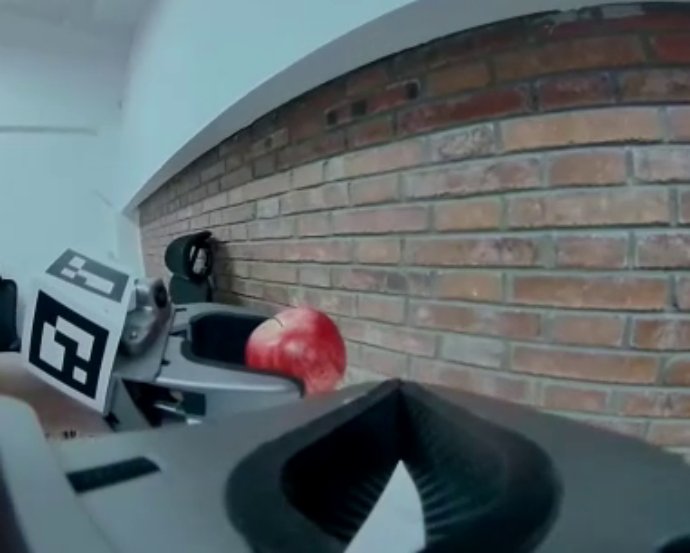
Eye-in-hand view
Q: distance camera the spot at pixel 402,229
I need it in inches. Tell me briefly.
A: Along the camera's viewing axis, the spot at pixel 402,229 is 18.2 in out.
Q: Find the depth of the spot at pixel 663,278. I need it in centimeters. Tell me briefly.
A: In this image, the depth of the spot at pixel 663,278 is roughly 20.0 cm.
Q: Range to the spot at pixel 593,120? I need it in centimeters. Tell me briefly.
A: The spot at pixel 593,120 sits 22.7 cm from the camera.
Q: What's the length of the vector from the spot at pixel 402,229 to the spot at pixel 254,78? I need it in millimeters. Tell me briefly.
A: distance from the spot at pixel 402,229 to the spot at pixel 254,78 is roughly 409 mm
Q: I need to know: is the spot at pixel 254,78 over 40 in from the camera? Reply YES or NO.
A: NO.
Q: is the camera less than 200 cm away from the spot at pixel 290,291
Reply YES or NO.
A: YES.
